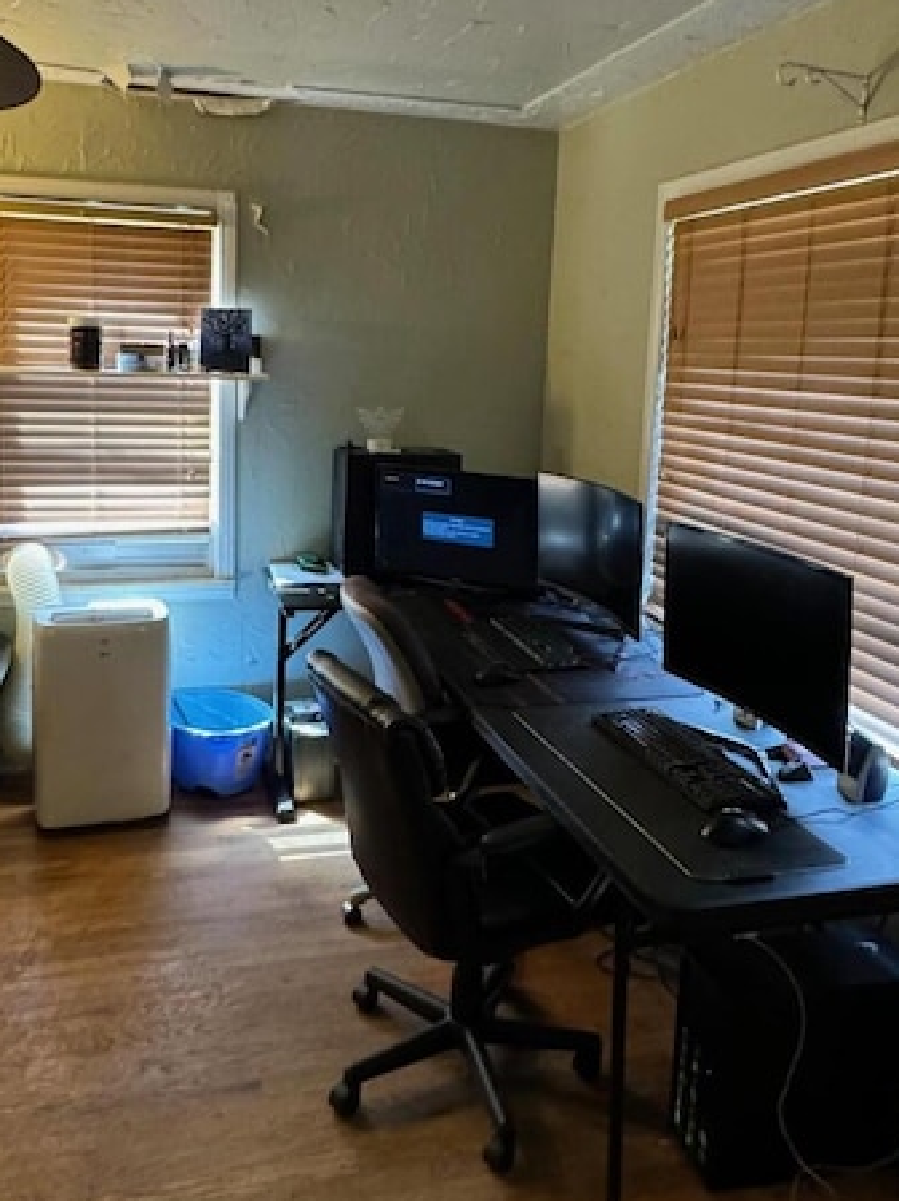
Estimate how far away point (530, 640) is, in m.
2.902
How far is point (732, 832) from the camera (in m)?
1.750
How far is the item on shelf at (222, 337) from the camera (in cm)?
348.4
